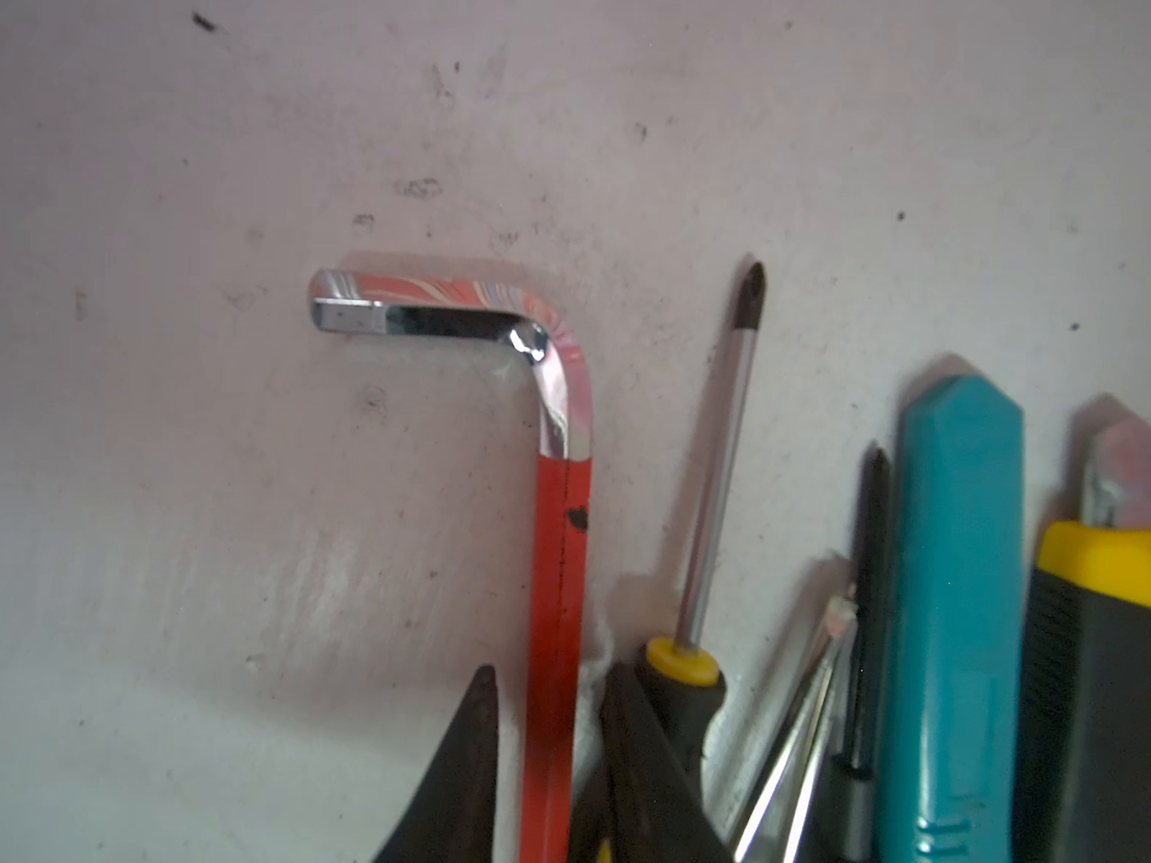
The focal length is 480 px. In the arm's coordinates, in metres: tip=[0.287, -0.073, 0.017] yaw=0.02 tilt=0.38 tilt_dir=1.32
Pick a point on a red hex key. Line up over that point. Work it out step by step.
Red hex key: pixel (557, 559)
Spot straight below the gripper: (542, 696)
Error right in the picture ≈ 0.003 m
Error up in the picture ≈ 0.026 m
Picture right, in the arm's axes = (cos(yaw), sin(yaw)) = (cos(0.02), sin(0.02)) = (1.000, 0.020)
Picture up, in the arm's axes = (-sin(yaw), cos(yaw)) = (-0.020, 1.000)
Move = error right * picture right + error up * picture up = 0.003 * (1.000, 0.020) + 0.026 * (-0.020, 1.000) = (0.002, 0.026) m
Target = tip + move = (0.287, -0.073) + (0.002, 0.026) = (0.289, -0.047) m
Length of the move = sqrt(0.002^2 + 0.026^2) = 0.026 m
Already lined up (within 0.02 m)? 0.026 >= 0.02, so no
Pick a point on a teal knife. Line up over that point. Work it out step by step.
Teal knife: pixel (958, 597)
Spot straight below the gripper: (542, 696)
Error right in the picture ≈ 0.086 m
Error up in the picture ≈ 0.016 m
Picture right, in the arm's axes = (cos(yaw), sin(yaw)) = (cos(0.02), sin(0.02)) = (1.000, 0.020)
Picture up, in the arm's axes = (-sin(yaw), cos(yaw)) = (-0.020, 1.000)
Move = error right * picture right + error up * picture up = 0.086 * (1.000, 0.020) + 0.016 * (-0.020, 1.000) = (0.086, 0.018) m
Target = tip + move = (0.287, -0.073) + (0.086, 0.018) = (0.373, -0.055) m
Length of the move = sqrt(0.086^2 + 0.018^2) = 0.088 m
Already lined up (within 0.02 m)? 0.088 >= 0.02, so no
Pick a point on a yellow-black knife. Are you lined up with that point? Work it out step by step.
Yellow-black knife: pixel (1115, 673)
Spot straight below the gripper: (542, 696)
Error right in the picture ≈ 0.123 m
Error up in the picture ≈ 0.000 m
Picture right, in the arm's axes = (cos(yaw), sin(yaw)) = (cos(0.02), sin(0.02)) = (1.000, 0.020)
Picture up, in the arm's axes = (-sin(yaw), cos(yaw)) = (-0.020, 1.000)
Move = error right * picture right + error up * picture up = 0.123 * (1.000, 0.020) + 0.000 * (-0.020, 1.000) = (0.123, 0.002) m
Target = tip + move = (0.287, -0.073) + (0.123, 0.002) = (0.410, -0.071) m
Length of the move = sqrt(0.123^2 + 0.002^2) = 0.123 m
Lined up (within 0.02 m)? 0.123 >= 0.02, so no
